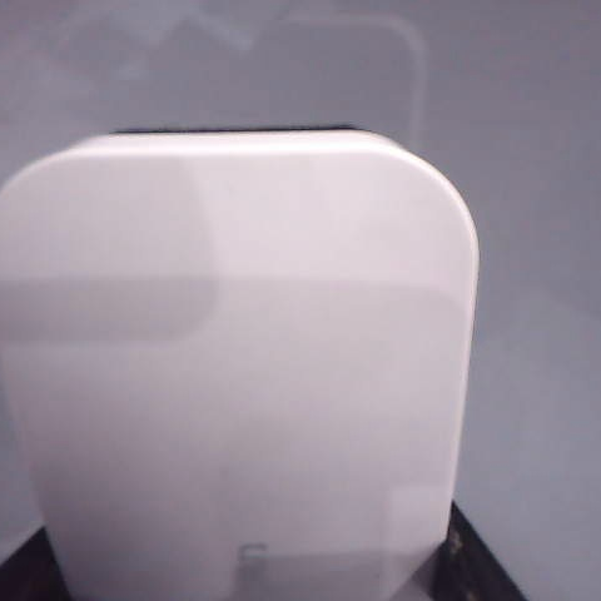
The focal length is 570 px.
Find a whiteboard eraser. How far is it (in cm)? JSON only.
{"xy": [228, 362], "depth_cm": 7.6}
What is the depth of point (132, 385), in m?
0.08
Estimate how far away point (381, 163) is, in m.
0.07
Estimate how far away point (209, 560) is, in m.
0.09
